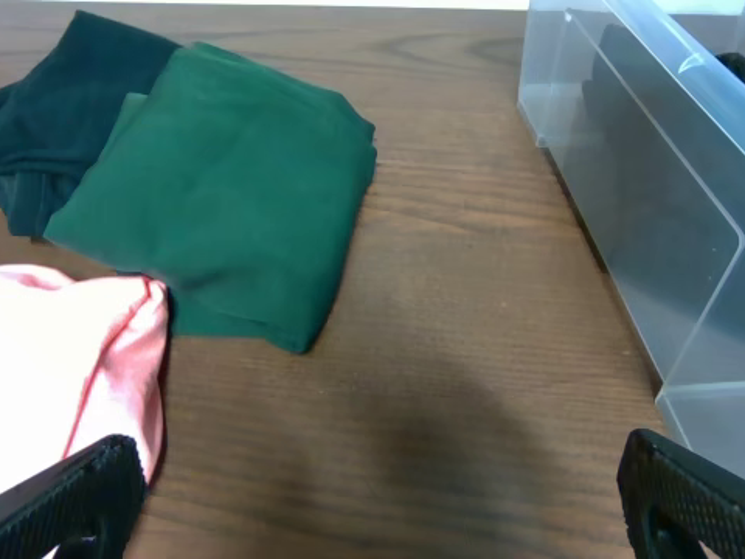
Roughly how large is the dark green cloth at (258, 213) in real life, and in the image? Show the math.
Physical size: about 12.4 cm
Edges: (103, 155), (347, 247)
Apparent size = sqrt((347 - 103)^2 + (247 - 155)^2) = 261 px
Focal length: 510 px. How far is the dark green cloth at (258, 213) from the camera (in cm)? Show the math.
Distance = focal length * physical size / apparent size = 510 * 12.4 / 261 = 24.2 cm
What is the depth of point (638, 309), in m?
0.255
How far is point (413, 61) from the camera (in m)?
0.459
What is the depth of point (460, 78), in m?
0.436
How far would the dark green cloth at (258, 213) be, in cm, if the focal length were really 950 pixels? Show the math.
Distance = focal length * physical size / apparent size = 950 * 12.4 / 261 = 45.1 cm
